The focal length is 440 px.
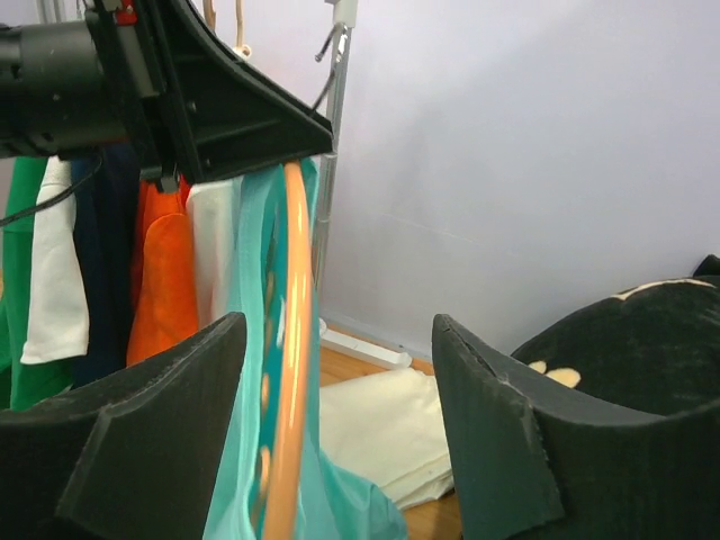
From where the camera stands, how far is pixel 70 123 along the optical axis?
0.661 feet

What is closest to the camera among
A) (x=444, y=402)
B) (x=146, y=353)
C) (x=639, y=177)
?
(x=444, y=402)

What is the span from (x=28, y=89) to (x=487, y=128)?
0.568m

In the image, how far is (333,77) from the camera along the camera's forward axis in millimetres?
514

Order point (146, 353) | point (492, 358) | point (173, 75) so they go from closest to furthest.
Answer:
1. point (492, 358)
2. point (173, 75)
3. point (146, 353)

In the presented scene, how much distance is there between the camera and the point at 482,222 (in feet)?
2.278

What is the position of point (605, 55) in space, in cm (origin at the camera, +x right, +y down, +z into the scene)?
(31.5, -26.7, 54.7)

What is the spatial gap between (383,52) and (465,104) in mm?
143

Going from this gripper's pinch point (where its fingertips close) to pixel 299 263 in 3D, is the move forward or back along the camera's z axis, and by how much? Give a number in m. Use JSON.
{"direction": "forward", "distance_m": 0.053}

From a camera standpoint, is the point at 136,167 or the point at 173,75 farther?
the point at 136,167

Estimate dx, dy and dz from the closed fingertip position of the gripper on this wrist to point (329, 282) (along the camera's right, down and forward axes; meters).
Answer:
(-0.047, 0.011, 0.704)

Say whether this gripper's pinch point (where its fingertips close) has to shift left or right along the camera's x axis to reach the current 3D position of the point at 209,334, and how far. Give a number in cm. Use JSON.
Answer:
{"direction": "left", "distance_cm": 3.4}

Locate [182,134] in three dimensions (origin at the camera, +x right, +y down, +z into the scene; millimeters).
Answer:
(-86, -66, 215)

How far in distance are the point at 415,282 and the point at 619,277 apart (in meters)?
0.318

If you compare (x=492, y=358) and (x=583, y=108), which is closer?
(x=492, y=358)

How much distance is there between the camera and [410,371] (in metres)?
0.745

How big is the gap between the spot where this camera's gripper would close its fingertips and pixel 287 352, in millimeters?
39

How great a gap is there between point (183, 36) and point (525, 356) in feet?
1.646

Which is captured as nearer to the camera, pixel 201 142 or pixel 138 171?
pixel 201 142

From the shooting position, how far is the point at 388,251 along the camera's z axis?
30.58 inches

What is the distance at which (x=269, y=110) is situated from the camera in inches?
9.23

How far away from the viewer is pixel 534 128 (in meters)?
0.611

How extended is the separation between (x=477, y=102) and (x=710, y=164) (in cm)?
30.6

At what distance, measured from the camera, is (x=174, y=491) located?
0.302ft

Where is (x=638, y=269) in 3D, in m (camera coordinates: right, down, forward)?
(0.413, 0.003, 0.636)

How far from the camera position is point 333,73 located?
51.1 centimetres

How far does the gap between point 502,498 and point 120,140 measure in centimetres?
22.8
